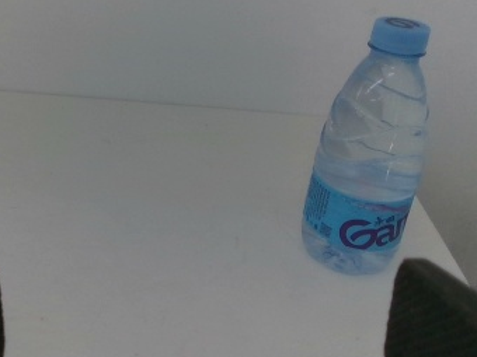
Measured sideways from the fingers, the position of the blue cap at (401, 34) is 0.12 meters right.
